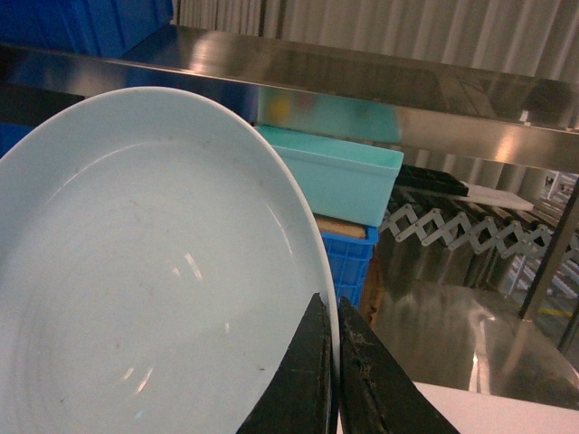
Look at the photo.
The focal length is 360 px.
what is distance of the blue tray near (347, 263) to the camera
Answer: ~0.584 m
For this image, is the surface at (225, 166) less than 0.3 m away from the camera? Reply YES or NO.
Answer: YES
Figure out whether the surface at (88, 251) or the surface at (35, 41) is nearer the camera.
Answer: the surface at (88, 251)
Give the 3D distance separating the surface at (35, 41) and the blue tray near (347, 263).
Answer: ~0.798 m
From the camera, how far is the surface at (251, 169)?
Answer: ~0.118 m
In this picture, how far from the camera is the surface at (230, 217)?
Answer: ~0.125 m
